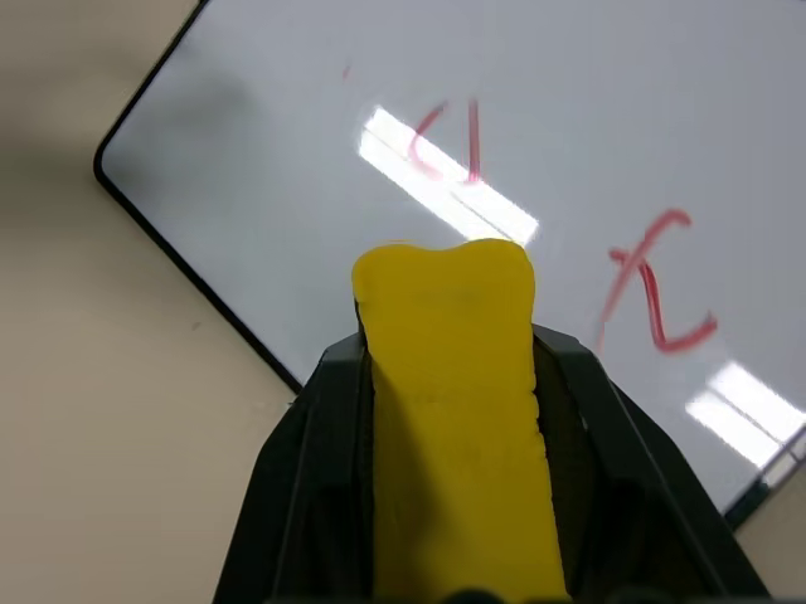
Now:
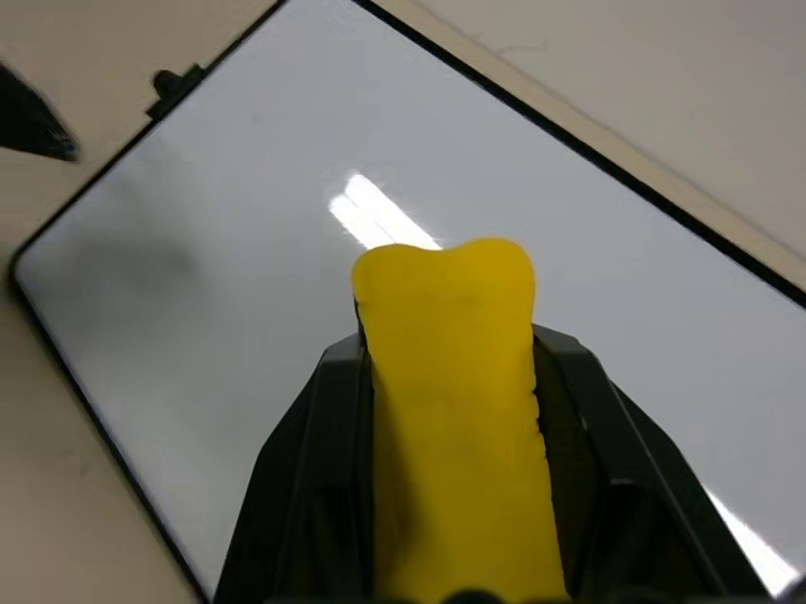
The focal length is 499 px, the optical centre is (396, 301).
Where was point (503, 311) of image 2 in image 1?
moved
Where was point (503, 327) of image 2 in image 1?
moved
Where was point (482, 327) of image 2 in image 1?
moved
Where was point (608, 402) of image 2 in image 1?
on the gripper
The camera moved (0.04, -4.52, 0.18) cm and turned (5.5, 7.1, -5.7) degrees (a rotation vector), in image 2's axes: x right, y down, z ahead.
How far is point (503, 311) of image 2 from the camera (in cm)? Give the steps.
In image 1: it moved, so can't triangulate
Depth ≈ 8.7 cm
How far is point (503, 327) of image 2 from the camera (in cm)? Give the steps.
In image 1: it moved, so can't triangulate
Depth ≈ 8.6 cm
